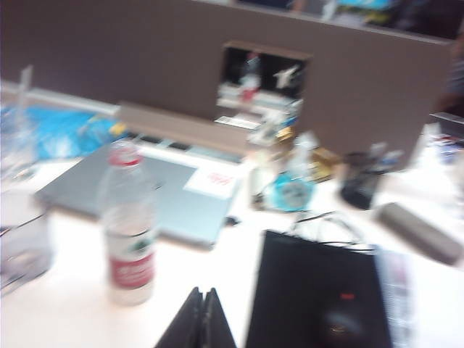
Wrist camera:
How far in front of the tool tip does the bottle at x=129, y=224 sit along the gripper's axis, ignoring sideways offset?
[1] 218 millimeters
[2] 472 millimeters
[1]
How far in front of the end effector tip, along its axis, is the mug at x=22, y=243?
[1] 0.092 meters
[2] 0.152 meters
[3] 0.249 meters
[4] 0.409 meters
[3]
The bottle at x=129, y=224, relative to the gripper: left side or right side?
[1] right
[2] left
[2]
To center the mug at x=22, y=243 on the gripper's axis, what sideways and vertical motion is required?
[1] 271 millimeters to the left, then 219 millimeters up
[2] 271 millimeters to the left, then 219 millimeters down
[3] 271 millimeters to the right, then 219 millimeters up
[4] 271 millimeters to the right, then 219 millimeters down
[2]
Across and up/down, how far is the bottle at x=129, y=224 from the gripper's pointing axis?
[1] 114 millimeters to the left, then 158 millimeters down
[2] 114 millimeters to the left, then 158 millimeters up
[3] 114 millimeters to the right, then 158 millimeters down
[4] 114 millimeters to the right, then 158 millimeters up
[1]
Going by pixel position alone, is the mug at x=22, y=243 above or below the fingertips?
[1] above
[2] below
[1]
